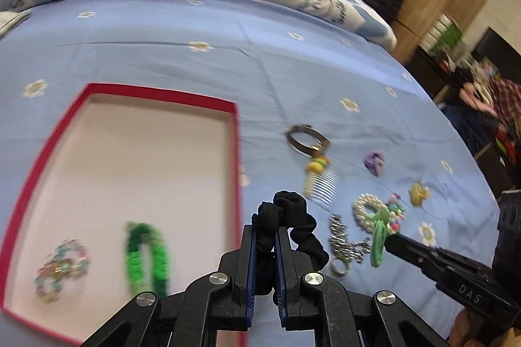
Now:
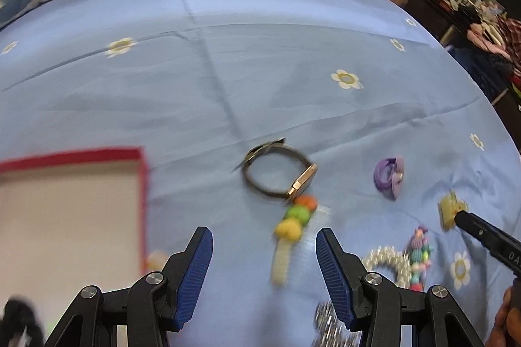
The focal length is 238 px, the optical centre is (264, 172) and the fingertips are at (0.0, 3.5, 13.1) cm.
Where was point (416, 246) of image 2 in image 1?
[392, 202]
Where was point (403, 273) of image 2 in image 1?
[383, 214]
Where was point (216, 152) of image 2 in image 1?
[270, 123]
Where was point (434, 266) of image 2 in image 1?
[406, 221]
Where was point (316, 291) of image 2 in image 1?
[329, 208]
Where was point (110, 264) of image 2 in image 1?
[205, 165]
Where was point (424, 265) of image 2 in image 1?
[398, 216]
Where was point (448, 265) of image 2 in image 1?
[417, 227]
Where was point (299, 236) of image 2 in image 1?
[321, 171]
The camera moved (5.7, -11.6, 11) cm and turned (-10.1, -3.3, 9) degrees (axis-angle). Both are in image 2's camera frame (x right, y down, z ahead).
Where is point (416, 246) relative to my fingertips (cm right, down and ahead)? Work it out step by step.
In image 1: (392, 202)
Lens distortion: too large to triangulate
Depth: about 19.5 cm
Right of the camera: about 15.3 cm
Down from the camera: about 7.4 cm
Offset = (right, down, depth) - fingertips = (15.3, 7.4, 19.5) - (0.0, 3.5, 13.1) = (15.3, 3.9, 6.4) cm
Between the fingers? no
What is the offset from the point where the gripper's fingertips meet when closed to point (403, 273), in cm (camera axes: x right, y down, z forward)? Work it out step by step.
In image 1: (383, 214)
Lens distortion: too large to triangulate
Depth: about 18.1 cm
Right of the camera: about 13.1 cm
Down from the camera: about 9.5 cm
Offset = (right, down, depth) - fingertips = (13.1, 9.5, 18.1) - (0.0, 3.5, 13.1) = (13.1, 6.0, 5.0) cm
Between the fingers? no
